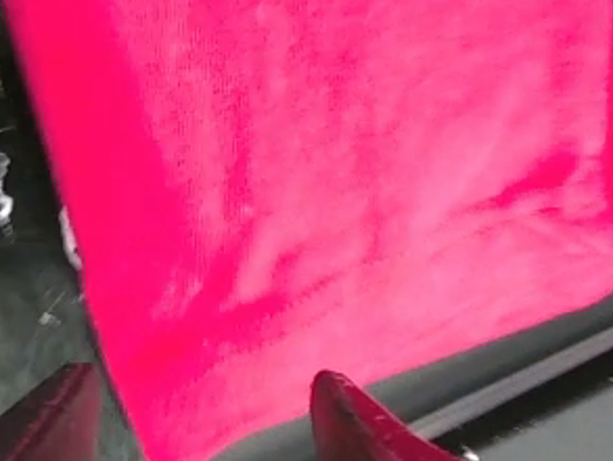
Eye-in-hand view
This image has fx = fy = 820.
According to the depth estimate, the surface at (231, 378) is 7.0 inches from the camera.
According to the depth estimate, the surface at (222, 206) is 6.6 inches from the camera.
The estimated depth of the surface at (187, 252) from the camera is 6.6 inches.
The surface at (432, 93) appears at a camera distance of 7.0 inches.
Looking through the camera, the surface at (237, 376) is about 7.1 inches away.
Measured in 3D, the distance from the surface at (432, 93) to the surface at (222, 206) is 2.0 inches.
